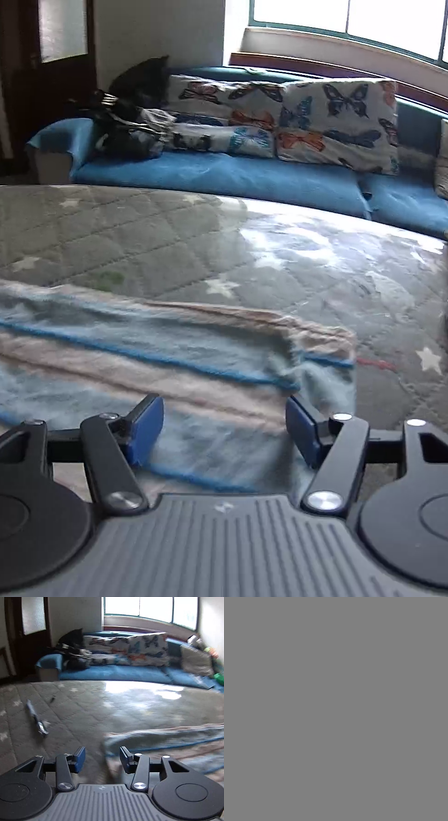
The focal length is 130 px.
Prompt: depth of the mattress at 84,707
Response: 26.6 centimetres

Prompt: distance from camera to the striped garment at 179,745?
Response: 19.5 centimetres

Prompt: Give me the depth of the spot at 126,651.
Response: 149.8 centimetres

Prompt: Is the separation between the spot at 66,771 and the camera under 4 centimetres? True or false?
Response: false

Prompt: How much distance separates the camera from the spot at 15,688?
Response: 33.6 centimetres

